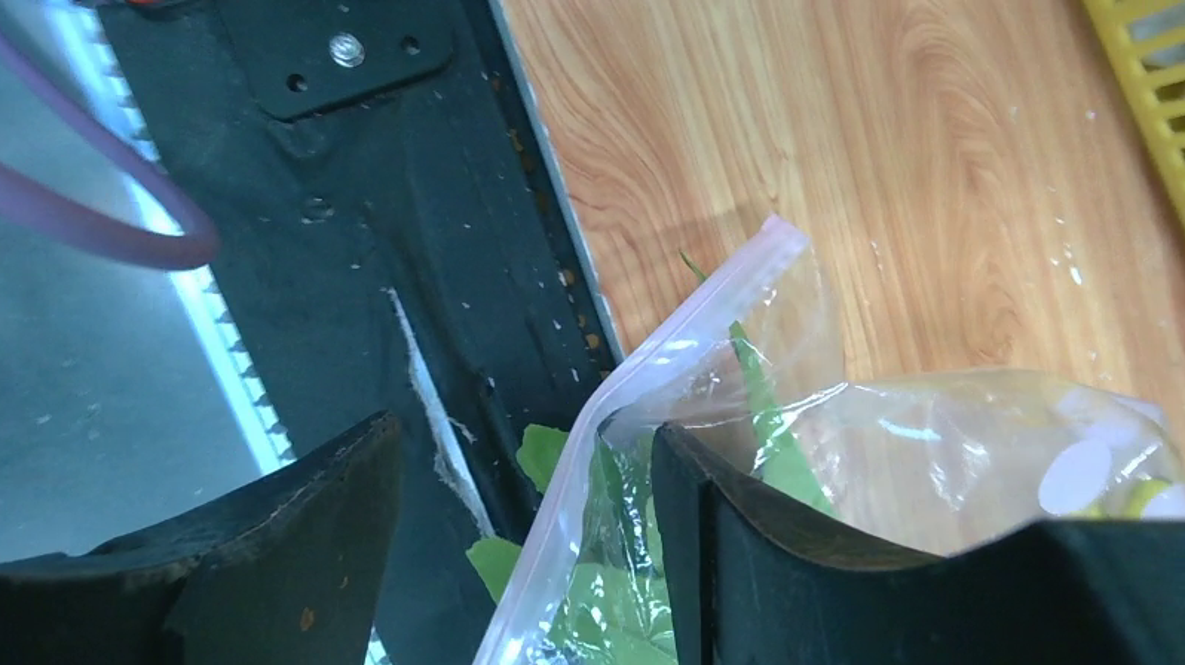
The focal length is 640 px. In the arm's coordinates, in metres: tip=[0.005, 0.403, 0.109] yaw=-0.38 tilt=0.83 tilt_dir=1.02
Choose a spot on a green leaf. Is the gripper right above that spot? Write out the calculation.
Green leaf: pixel (541, 438)
Where the gripper would land: (492, 386)
Offset right in the image ≈ 0.018 m
Offset up in the image ≈ -0.020 m
Image right, in the arm's axes = (cos(yaw), sin(yaw)) = (cos(-0.38), sin(-0.38)) = (0.929, -0.371)
Image up, in the arm's axes = (-sin(yaw), cos(yaw)) = (0.371, 0.929)
Move = offset right × image right + offset up × image up = 0.018 × (0.929, -0.371) + (-0.020) × (0.371, 0.929) = (0.009, -0.025) m
Goal = tip + move = (0.005, 0.403) + (0.009, -0.025) = (0.014, 0.378) m
Length of the move = √(0.009² + (-0.025)²) = 0.027 m
Lined up (within 0.02 m)? 0.027 ≥ 0.02, so no
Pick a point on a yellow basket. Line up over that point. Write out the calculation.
Yellow basket: pixel (1153, 55)
Where the gripper would land: (492, 386)
Offset right in the image ≈ 0.261 m
Offset up in the image ≈ 0.128 m
Image right, in the arm's axes = (cos(yaw), sin(yaw)) = (cos(-0.38), sin(-0.38)) = (0.929, -0.371)
Image up, in the arm's axes = (-sin(yaw), cos(yaw)) = (0.371, 0.929)
Move = offset right × image right + offset up × image up = 0.261 × (0.929, -0.371) + 0.128 × (0.371, 0.929) = (0.290, 0.022) m
Goal = tip + move = (0.005, 0.403) + (0.290, 0.022) = (0.295, 0.425) m
Length of the move = √(0.290² + 0.022²) = 0.291 m
Lined up before the move (within 0.02 m)? 0.291 ≥ 0.02, so no
